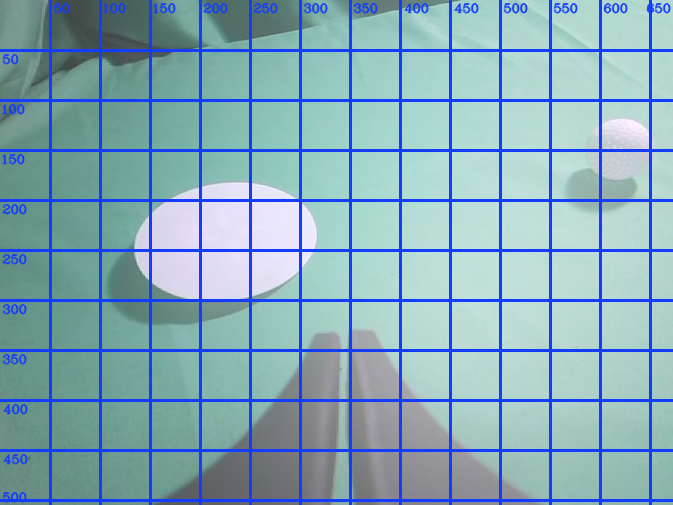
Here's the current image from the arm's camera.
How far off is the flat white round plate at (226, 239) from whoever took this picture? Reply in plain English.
347 millimetres, roughly.
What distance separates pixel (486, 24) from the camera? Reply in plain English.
Roughly 605 millimetres from the viewpoint.
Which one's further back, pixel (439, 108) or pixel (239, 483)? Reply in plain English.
Pixel (439, 108) is the farther one.
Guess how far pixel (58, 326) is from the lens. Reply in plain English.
Roughly 314 millimetres.
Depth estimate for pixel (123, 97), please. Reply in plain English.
Approximately 570 millimetres.
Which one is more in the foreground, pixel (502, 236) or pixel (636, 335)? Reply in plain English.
Going with pixel (636, 335).
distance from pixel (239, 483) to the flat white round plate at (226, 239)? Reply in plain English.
Close to 292 millimetres.
